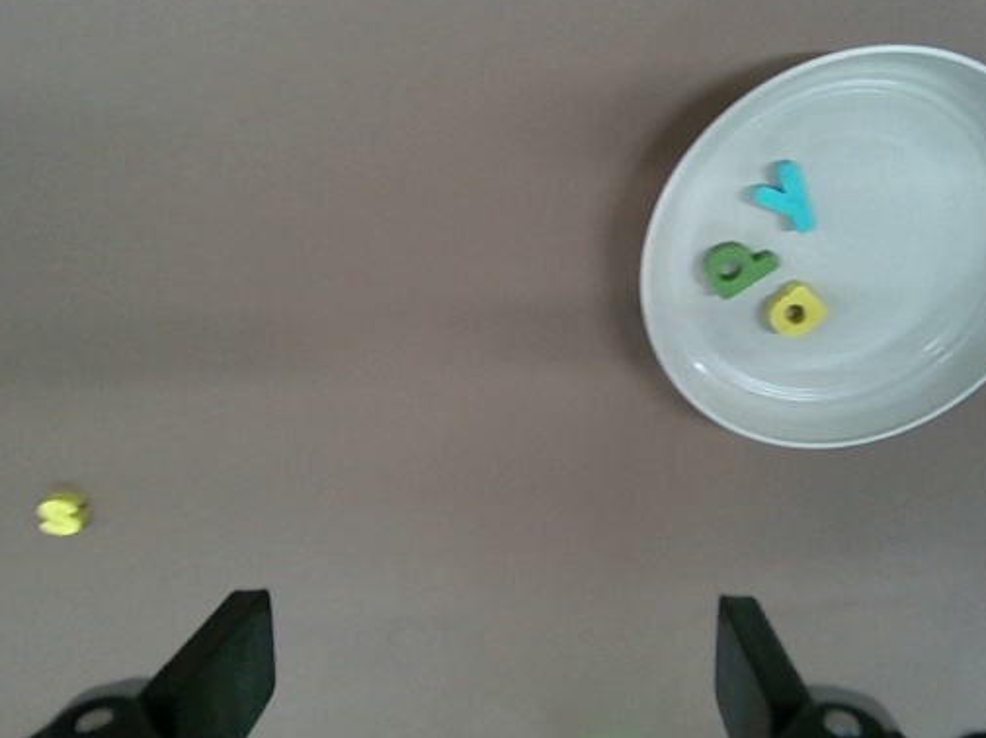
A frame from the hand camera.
Forward distance along the approach axis, fingertips to the plate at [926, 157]? Answer in centimeters. Round it.
Answer:
That'd be 20 cm.
up or down in the picture so the gripper points at the plate
Answer:
Up.
How far must the arm move sideways so the gripper is aligned with the plate? Answer in centimeters. Round it.
Answer:
Around 19 cm right.
